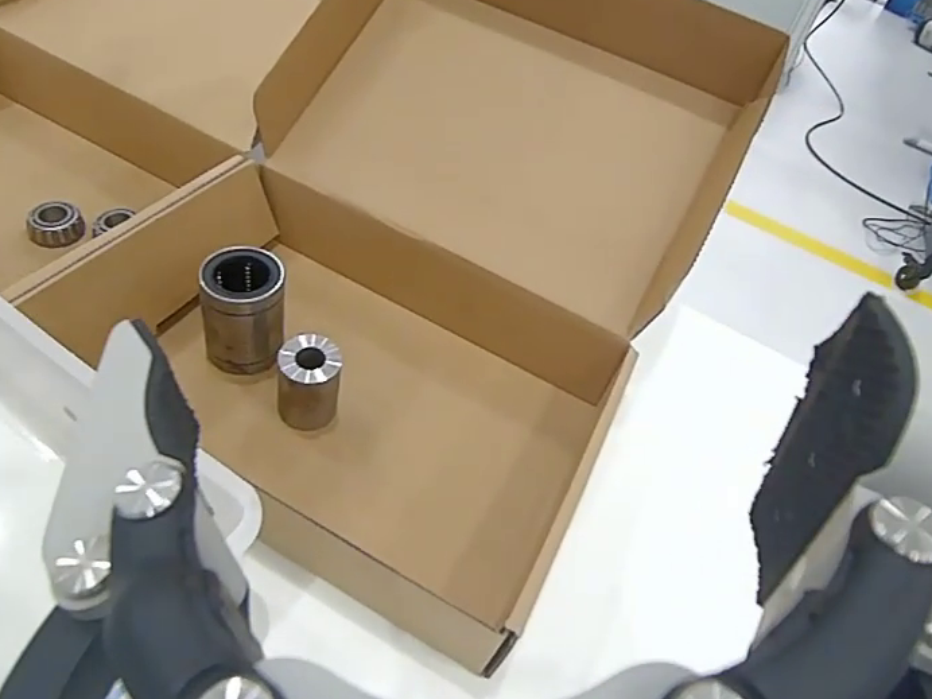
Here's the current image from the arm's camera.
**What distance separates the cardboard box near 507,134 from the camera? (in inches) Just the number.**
19.0

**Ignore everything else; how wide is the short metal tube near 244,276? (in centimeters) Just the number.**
4.8

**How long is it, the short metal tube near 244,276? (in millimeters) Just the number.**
83

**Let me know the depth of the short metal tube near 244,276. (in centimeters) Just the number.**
41.5

